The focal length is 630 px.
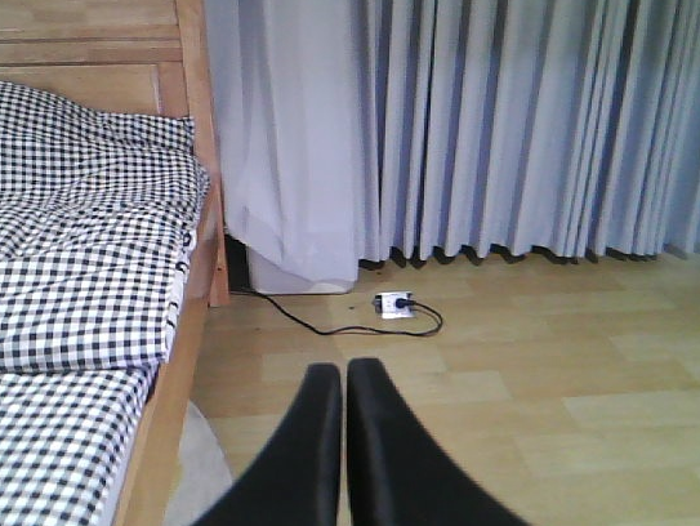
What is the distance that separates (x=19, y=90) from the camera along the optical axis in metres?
1.55

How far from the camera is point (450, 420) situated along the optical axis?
1.54m

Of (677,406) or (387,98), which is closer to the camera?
(677,406)

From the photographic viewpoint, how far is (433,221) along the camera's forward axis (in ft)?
7.09

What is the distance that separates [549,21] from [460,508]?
207.9 cm

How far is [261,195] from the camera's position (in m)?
1.87

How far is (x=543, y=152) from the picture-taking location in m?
2.09

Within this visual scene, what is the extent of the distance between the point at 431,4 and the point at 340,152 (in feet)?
1.62

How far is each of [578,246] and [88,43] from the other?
166.5cm

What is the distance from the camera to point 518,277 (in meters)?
2.19

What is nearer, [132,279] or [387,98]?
[132,279]

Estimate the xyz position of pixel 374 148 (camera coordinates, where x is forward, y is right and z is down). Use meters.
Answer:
(2.005, 0.078, -0.359)

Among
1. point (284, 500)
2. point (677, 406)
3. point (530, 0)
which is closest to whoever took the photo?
point (284, 500)

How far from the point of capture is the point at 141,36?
160.9 centimetres

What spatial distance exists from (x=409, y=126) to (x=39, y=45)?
1.06m

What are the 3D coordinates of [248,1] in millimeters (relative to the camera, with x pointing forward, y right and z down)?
(1714, -274, -706)

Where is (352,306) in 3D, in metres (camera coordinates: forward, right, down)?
(2.006, 0.009, 0.136)

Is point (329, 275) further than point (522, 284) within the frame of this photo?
No

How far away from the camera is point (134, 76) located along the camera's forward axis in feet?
5.42

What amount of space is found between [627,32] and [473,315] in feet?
3.24

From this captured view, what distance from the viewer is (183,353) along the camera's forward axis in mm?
1192

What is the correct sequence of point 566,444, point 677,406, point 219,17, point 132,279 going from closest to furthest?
1. point 132,279
2. point 566,444
3. point 677,406
4. point 219,17

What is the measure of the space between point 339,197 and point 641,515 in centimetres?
110.8
